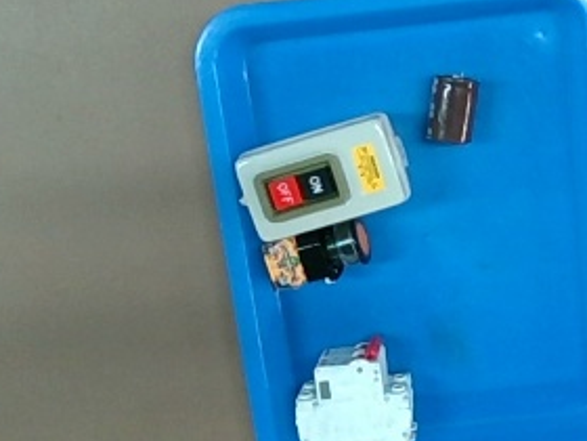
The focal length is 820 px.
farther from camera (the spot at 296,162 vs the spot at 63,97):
The spot at 63,97
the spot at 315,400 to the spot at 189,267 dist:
129 mm
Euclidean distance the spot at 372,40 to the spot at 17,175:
266 mm
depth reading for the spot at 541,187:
536 mm
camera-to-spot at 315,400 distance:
562 mm
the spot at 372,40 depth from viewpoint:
538 mm
